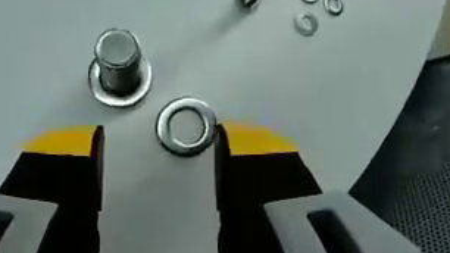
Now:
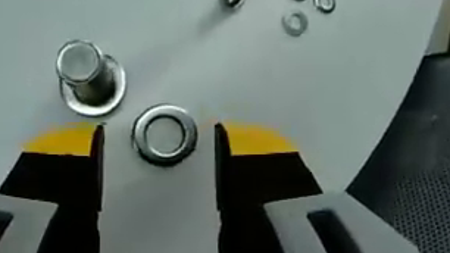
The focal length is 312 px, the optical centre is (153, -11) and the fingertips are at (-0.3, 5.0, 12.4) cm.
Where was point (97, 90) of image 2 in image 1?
[126, 81]
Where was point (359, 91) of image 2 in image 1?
[365, 92]
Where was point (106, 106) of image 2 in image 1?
[132, 97]
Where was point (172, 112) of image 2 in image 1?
[194, 105]
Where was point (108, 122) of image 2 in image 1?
[132, 114]
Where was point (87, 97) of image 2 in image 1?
[115, 88]
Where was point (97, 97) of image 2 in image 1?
[124, 89]
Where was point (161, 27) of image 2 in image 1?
[181, 25]
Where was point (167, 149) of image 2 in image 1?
[189, 140]
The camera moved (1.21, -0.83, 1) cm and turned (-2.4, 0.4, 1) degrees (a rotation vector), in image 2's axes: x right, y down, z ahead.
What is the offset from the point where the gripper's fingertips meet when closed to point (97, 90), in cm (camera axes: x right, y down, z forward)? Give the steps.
Match in image 1: (126, 81)
Lens distortion: small
With the camera's turn undone = (126, 81) rotated by (2.4, -0.4, -1) degrees = (126, 67)
Shift in x = 126 - 97 = 29 px
Pixels from centre = 126 - 153 = -27 px
Depth = (focal length * move right - pixels from centre * move ahead) / shift = (312 * 1.21 - (-27) * 1) / 29 = (377.52 - (-27)) / 29 = 404.52 / 29 = 13.9 cm
Right of the camera: about -2.6 cm
Down from the camera: about 4.8 cm
From the fingertips = (right, down, depth) - fingertips = (-2.6, 4.8, 13.9) - (-0.3, 5.0, 12.4) = (-2.3, -0.2, 1.5) cm
Between the fingers? no
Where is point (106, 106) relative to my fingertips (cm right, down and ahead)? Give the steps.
Match in image 1: (132, 97)
Lens distortion: small
With the camera's turn undone = (132, 97) rotated by (2.4, -0.4, -1) degrees = (132, 83)
Shift in x = 132 - 106 = 26 px
Pixels from centre = 132 - 153 = -21 px
Depth = (focal length * move right - pixels from centre * move ahead) / shift = (312 * 1.21 - (-21) * 1) / 26 = (377.52 - (-21)) / 26 = 398.52 / 26 = 15.3 cm
Right of the camera: about -2.4 cm
Down from the camera: about 6.1 cm
From the fingertips = (right, down, depth) - fingertips = (-2.4, 6.1, 15.3) - (-0.3, 5.0, 12.4) = (-2.1, 1.1, 2.9) cm
Between the fingers? no
